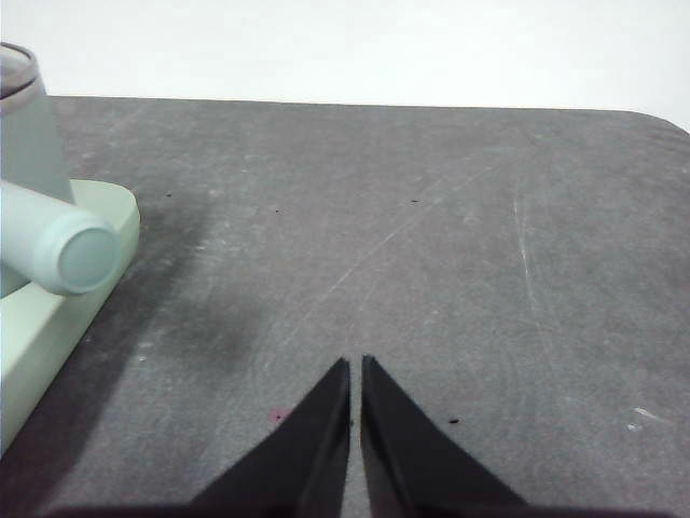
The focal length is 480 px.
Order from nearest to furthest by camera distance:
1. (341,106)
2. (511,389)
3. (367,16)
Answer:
(511,389)
(367,16)
(341,106)

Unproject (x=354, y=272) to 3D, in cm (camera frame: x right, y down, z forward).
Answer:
(0.0, 1.1, 35.3)

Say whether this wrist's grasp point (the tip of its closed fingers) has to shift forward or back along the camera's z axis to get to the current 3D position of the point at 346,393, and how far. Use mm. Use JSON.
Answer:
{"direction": "back", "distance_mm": 20}

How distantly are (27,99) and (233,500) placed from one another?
23.9 cm

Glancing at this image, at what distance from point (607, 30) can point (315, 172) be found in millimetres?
444

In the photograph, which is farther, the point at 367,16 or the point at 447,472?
the point at 367,16

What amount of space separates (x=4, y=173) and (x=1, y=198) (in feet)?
0.160

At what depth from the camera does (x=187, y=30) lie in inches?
24.98

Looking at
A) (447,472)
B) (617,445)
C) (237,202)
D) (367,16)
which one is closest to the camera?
(447,472)

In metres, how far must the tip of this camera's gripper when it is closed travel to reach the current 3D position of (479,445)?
0.143

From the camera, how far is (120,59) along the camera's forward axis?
0.652 meters

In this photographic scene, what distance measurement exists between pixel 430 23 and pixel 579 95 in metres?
0.230

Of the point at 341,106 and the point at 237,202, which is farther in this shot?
the point at 341,106

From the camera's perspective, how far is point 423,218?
421 millimetres

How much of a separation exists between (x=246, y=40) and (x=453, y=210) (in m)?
0.394

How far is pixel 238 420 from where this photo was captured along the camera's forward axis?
245 mm

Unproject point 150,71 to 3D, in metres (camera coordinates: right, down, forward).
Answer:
(-0.275, -0.251, 0.661)

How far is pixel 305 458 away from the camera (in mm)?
77

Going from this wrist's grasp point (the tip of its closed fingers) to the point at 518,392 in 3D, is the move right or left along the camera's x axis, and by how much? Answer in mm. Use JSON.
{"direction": "right", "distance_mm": 88}

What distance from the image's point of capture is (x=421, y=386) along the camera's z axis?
26.7 centimetres

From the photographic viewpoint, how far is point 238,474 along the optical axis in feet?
0.241

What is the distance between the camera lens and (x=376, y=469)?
9.6cm

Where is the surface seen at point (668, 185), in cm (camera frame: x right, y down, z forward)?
(31.7, -7.3, 49.1)

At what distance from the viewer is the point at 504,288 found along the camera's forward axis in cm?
34.2

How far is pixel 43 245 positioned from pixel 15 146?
0.300ft

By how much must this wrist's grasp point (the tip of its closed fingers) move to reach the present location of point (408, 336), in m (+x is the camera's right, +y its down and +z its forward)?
(0.033, 0.019, 0.176)

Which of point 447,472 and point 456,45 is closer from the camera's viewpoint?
point 447,472
